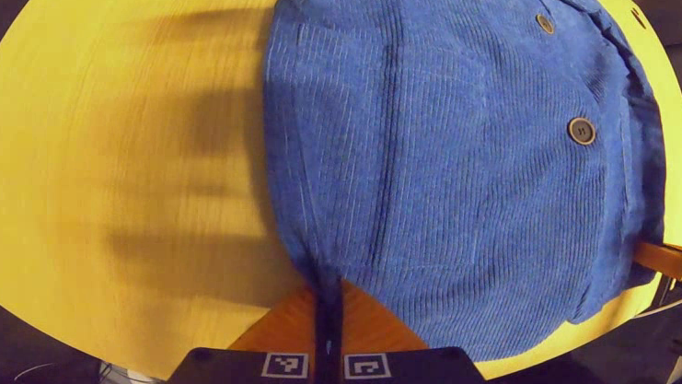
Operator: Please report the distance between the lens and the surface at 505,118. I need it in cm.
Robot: Roughly 15.1 centimeters from the viewpoint.
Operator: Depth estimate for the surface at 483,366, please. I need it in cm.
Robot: Its depth is about 15.5 centimeters.
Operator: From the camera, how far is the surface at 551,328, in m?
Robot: 0.144 meters from the camera.
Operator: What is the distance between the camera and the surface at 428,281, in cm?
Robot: The camera is 14.1 centimeters from the surface at 428,281.
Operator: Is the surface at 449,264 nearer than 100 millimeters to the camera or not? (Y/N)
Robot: N
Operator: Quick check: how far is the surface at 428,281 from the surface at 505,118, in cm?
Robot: 11.5 centimeters
